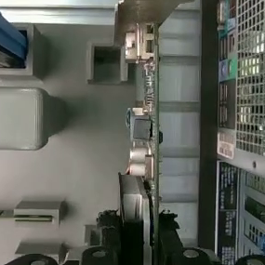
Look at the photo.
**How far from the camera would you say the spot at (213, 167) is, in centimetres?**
30.3

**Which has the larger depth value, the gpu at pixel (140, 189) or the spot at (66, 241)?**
spot at (66, 241)

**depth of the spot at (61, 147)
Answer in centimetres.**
30.3

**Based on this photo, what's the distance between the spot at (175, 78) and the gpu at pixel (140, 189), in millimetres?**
181

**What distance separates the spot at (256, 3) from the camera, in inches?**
8.9

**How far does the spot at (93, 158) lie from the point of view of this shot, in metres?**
0.306

